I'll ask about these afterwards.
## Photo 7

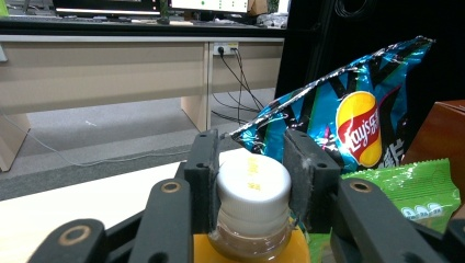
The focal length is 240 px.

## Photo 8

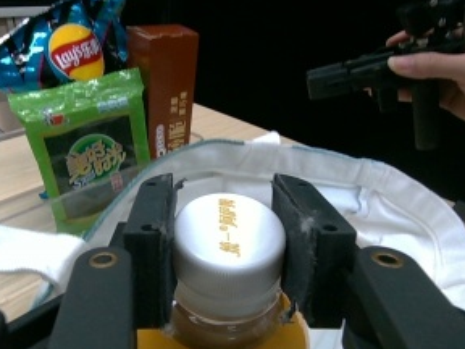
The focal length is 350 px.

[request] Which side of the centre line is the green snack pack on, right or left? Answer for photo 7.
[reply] right
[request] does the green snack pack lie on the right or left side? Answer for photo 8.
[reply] left
